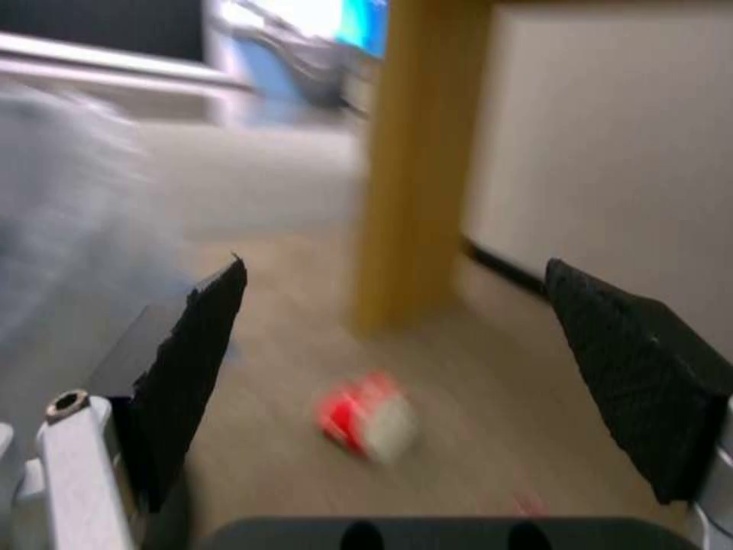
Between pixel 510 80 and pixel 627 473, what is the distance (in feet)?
2.825

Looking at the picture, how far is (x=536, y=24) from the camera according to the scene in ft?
3.391

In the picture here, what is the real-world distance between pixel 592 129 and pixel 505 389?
0.625 meters

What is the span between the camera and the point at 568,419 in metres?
0.627

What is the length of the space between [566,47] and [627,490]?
2.760 feet

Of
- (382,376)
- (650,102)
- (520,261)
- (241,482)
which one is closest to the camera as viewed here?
(241,482)

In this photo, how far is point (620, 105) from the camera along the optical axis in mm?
911

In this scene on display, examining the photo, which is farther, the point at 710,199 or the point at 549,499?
the point at 710,199

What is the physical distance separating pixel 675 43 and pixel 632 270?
0.396 meters

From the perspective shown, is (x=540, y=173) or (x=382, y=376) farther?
(x=540, y=173)

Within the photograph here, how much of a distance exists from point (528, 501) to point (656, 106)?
30.90 inches

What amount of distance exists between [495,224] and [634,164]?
39.2 centimetres

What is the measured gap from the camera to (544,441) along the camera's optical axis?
58.0 cm

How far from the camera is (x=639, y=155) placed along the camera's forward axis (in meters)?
0.894

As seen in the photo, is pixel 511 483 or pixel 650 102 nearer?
pixel 511 483

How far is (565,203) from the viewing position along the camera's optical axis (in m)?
1.034

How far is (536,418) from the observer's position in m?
0.617

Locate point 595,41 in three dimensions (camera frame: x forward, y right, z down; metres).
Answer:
(0.934, 0.578, -0.439)

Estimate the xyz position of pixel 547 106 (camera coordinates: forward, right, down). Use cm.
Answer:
(103.7, 50.6, -34.9)

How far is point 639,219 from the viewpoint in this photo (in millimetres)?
909

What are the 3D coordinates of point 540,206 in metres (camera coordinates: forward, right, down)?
(1.083, 0.507, -0.143)

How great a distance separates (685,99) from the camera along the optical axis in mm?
822

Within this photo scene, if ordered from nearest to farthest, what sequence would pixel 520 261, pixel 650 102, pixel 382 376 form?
pixel 382 376 → pixel 650 102 → pixel 520 261
